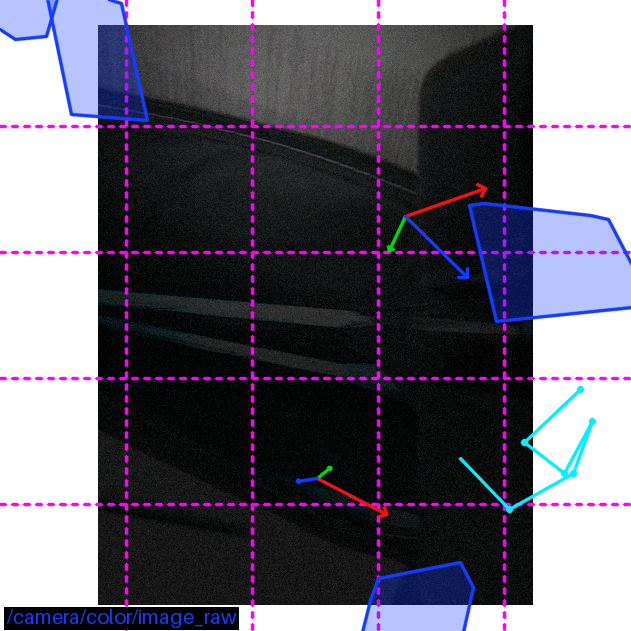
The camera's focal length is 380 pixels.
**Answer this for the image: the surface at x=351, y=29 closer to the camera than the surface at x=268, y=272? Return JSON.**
{"value": true}

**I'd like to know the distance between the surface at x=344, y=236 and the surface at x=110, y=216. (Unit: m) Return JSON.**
{"value_m": 0.138}

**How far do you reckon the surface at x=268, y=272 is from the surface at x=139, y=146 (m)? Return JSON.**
{"value_m": 0.099}

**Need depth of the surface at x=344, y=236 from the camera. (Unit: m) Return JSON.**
{"value_m": 0.220}

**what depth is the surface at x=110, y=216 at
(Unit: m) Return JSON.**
{"value_m": 0.219}

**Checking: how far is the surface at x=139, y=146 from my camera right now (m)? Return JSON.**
{"value_m": 0.206}

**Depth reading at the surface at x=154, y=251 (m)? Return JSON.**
{"value_m": 0.229}

